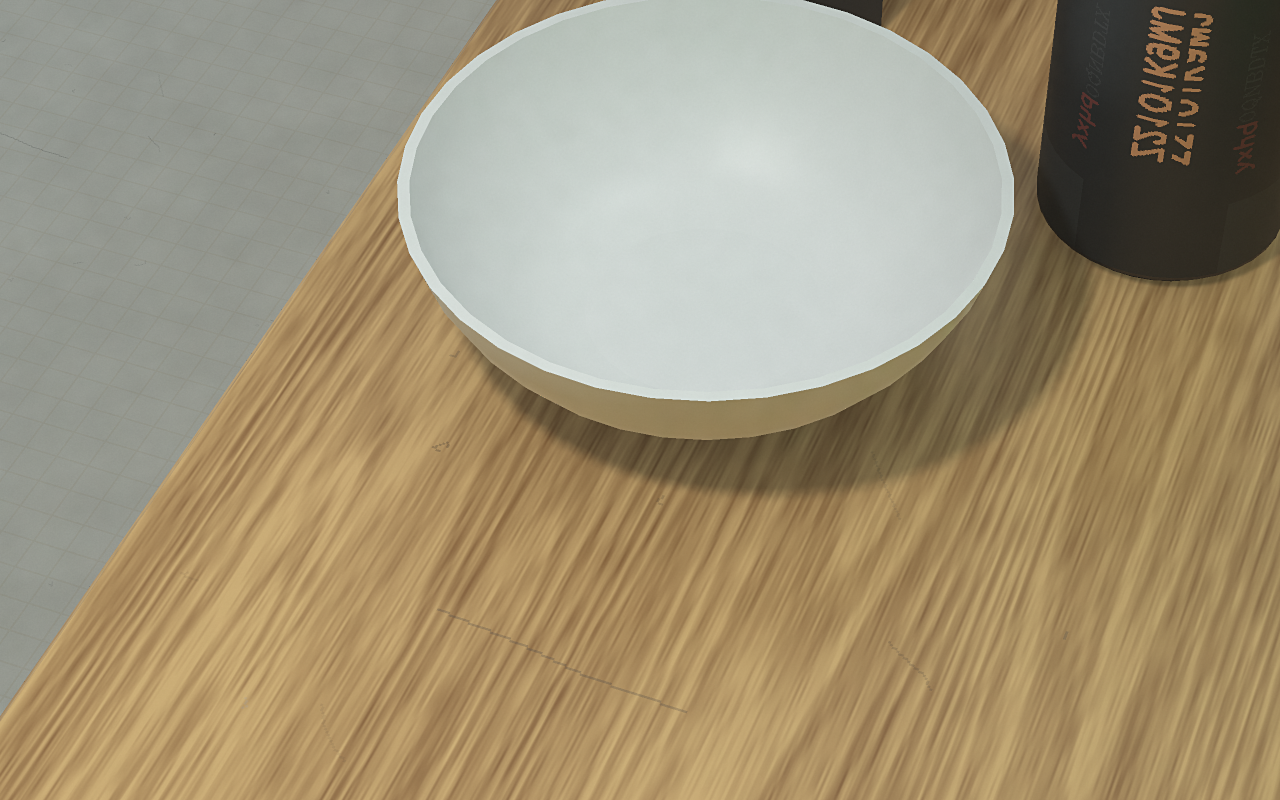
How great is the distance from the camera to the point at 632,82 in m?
0.77

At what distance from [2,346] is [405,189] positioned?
961 mm

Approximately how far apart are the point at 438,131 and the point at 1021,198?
162 mm

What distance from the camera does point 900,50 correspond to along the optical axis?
75.2cm

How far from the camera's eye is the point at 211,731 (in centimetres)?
65.9

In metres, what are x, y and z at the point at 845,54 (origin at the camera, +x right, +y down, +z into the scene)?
(0.054, -0.091, 0.763)

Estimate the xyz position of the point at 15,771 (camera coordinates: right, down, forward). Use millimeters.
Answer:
(-141, 84, 652)

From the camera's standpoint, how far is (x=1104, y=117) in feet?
2.38

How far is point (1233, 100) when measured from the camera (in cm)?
71.1

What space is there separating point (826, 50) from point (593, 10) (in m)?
0.06

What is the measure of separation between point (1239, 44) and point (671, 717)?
21.3cm

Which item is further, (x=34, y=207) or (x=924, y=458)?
(x=34, y=207)

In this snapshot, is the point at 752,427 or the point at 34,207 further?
the point at 34,207

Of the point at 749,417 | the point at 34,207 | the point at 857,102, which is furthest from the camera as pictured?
the point at 34,207

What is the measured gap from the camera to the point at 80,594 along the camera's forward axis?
4.919 ft

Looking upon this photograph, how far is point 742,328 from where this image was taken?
2.438ft

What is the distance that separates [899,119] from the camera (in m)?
0.76

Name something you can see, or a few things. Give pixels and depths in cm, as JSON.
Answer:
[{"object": "bowl", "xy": [705, 210], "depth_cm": 77.3}]
